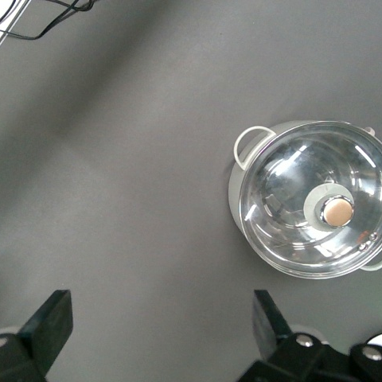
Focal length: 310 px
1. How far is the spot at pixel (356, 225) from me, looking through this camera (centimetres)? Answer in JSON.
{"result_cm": 50.8}
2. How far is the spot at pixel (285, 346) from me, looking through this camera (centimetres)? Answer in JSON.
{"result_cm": 10.6}
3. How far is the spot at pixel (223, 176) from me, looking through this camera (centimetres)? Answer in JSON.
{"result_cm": 59.3}
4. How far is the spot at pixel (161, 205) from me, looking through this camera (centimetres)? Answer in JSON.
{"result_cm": 60.0}
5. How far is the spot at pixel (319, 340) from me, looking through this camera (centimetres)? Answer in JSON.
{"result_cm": 10.7}
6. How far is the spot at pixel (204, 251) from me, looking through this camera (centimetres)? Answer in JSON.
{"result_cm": 61.7}
